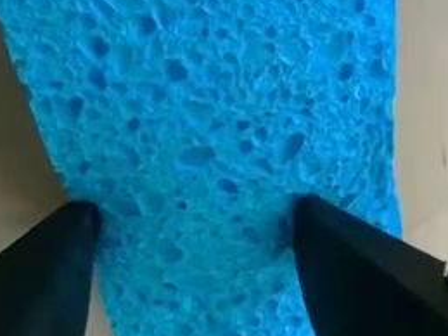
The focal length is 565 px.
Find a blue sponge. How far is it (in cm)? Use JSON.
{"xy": [206, 84], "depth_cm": 9.0}
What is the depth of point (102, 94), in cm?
8.7
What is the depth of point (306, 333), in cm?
11.6
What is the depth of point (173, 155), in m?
0.093
